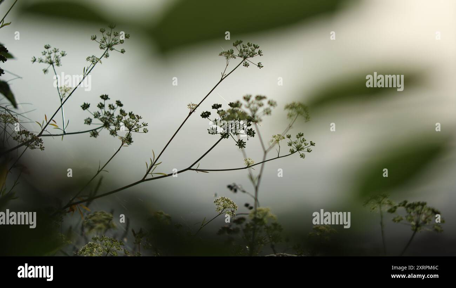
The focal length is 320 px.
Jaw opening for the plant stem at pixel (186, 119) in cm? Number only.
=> 0.2
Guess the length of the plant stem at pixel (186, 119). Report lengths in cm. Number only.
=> 15.0
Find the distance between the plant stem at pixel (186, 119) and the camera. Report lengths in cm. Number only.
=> 32.0
